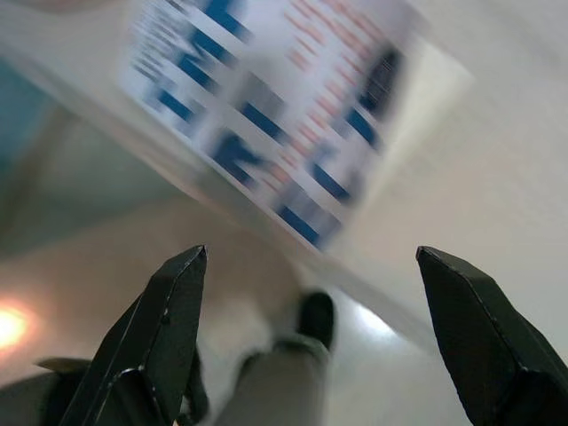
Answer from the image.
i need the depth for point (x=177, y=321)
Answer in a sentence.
I'd say 82 mm.
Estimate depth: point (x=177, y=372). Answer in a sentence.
The camera is 79 mm from point (x=177, y=372).
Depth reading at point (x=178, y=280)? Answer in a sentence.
I'd estimate 85 mm.
